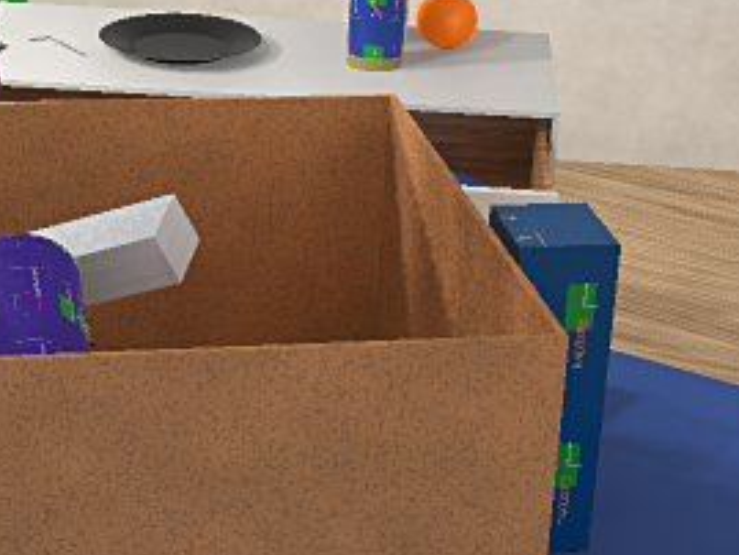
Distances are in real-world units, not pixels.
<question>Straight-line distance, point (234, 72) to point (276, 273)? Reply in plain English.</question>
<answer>1.01 meters</answer>
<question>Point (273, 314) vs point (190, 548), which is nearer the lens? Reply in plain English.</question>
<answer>Point (190, 548) is in front.</answer>
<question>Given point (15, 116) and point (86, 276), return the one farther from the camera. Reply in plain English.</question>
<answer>The farther one is point (15, 116).</answer>
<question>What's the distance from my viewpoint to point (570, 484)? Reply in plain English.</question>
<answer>That's 1.34 meters.</answer>
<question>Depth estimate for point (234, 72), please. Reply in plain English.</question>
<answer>It's about 2.50 meters away.</answer>
